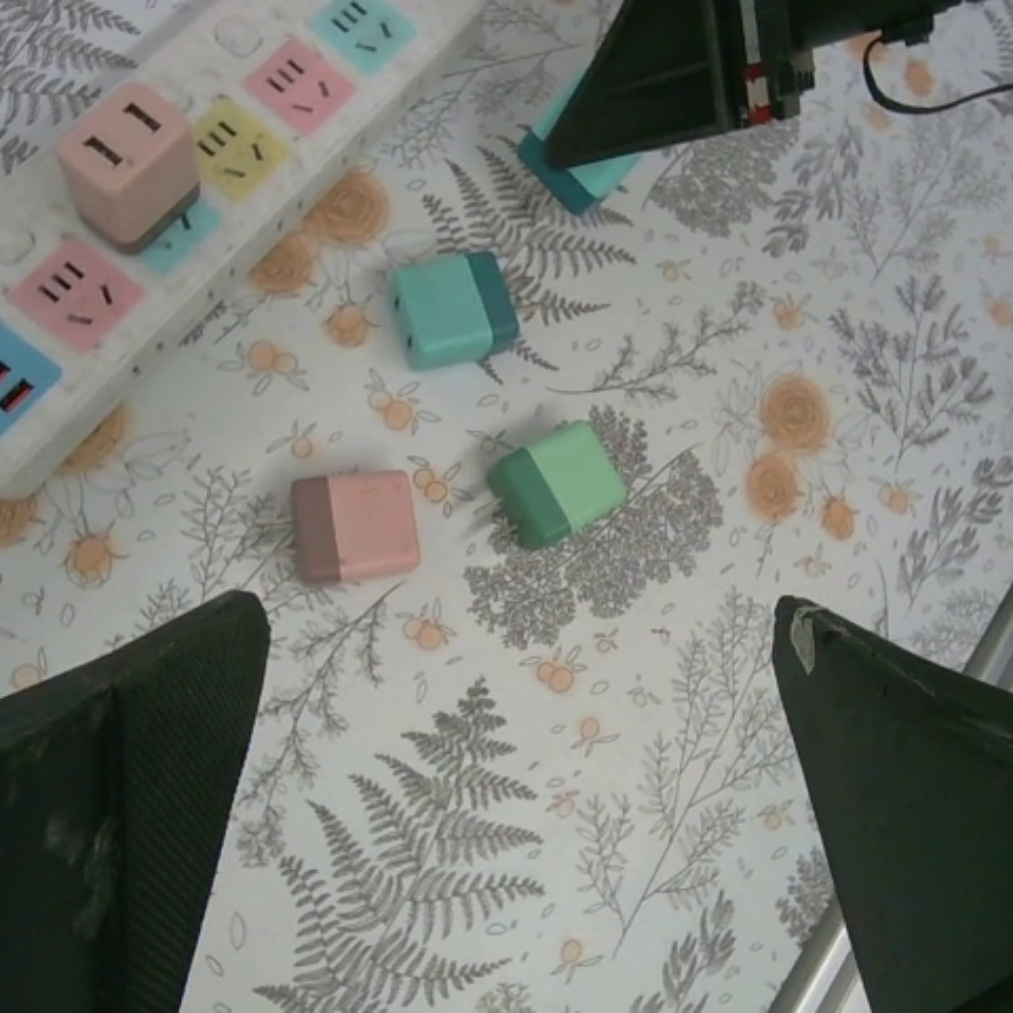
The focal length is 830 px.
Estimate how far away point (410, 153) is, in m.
0.38
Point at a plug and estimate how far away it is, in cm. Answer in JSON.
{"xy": [125, 157], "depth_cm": 26.9}
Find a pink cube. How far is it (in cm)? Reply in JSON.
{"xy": [355, 518], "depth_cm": 31.6}
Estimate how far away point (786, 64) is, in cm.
28.5
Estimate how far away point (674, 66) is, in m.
0.31
